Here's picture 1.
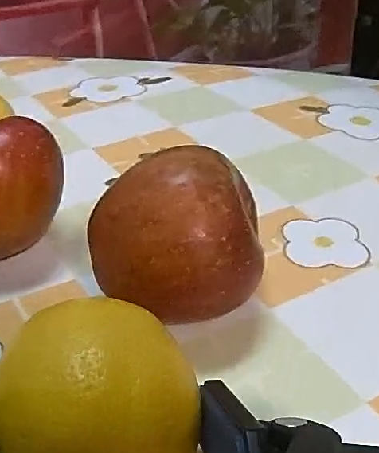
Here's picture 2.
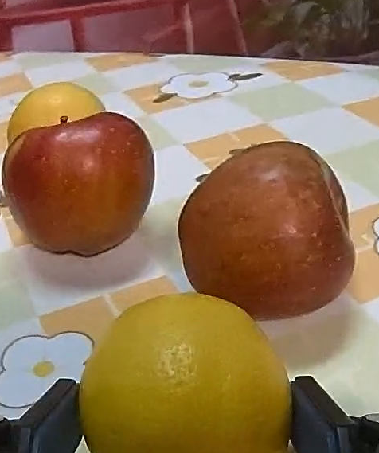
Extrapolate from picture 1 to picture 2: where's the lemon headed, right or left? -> Right.
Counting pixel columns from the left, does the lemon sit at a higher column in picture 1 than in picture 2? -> No.
